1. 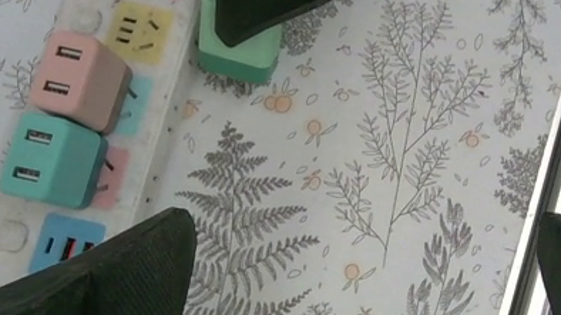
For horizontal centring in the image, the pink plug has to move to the right.
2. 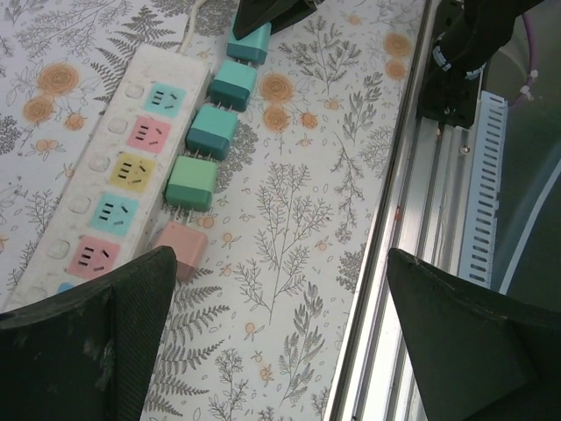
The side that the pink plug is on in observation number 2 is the left.
